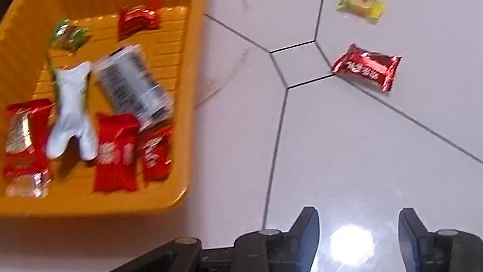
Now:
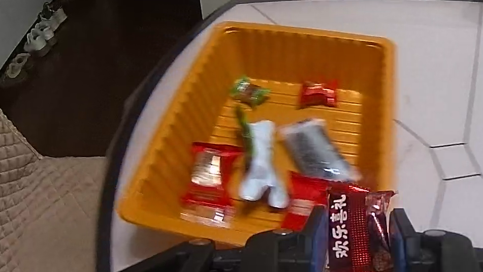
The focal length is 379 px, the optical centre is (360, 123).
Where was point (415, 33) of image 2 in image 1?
out of view
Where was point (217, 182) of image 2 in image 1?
[27, 144]
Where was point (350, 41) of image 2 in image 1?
out of view
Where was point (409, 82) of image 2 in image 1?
out of view
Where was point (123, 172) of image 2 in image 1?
out of view
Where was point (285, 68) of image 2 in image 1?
out of view
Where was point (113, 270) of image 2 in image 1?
out of view
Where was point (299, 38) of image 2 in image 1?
out of view
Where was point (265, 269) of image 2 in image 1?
on the gripper
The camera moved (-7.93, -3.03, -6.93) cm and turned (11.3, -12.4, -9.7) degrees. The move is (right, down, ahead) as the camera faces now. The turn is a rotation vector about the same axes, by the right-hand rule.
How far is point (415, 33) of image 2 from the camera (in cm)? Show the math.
In image 1: out of view, so can't triangulate
Depth ≈ 57.9 cm
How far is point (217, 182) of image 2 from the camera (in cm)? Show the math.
In image 1: (27, 144)
Lens distortion: too large to triangulate
Depth ≈ 32.2 cm
